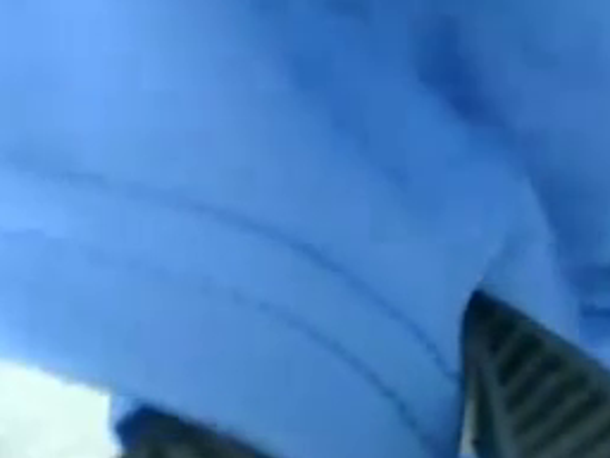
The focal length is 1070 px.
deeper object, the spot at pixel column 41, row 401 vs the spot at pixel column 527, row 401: the spot at pixel column 41, row 401
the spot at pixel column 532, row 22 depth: 176 mm
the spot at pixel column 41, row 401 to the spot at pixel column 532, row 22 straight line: 136 mm
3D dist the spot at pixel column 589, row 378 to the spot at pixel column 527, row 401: 7 mm
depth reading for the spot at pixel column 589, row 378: 111 mm
